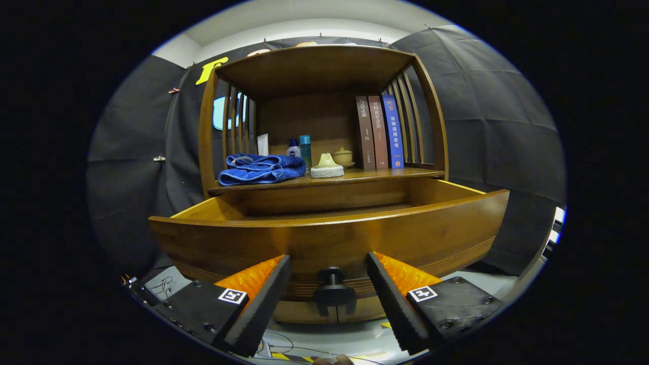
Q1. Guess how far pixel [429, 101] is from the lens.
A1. 28.4 centimetres

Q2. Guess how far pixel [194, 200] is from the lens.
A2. 91.8 centimetres

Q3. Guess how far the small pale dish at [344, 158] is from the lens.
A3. 53.6 centimetres

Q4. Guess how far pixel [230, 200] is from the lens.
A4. 36.3 centimetres

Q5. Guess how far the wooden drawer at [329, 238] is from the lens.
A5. 13.2 centimetres

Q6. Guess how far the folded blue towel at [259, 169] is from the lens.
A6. 33.5 centimetres

